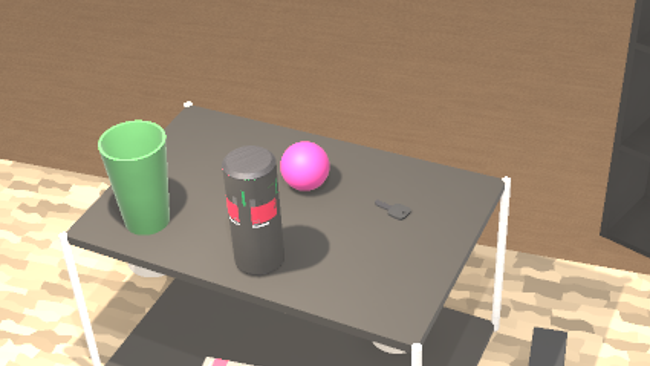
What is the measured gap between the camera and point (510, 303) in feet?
4.55

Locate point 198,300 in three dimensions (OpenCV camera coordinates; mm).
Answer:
(-168, 156, 1397)

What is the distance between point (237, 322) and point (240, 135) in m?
0.25

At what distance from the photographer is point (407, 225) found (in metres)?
1.15

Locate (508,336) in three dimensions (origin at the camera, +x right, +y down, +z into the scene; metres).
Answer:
(0.228, 0.191, 1.344)

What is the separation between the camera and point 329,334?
4.401ft

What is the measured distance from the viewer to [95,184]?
5.316ft

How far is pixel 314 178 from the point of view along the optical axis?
117.4cm

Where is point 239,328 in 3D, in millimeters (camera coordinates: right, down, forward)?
(-110, 186, 1355)

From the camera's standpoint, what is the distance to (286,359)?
1312mm

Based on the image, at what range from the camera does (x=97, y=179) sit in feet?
5.34

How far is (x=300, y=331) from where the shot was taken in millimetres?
1347

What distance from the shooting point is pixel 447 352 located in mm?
1310
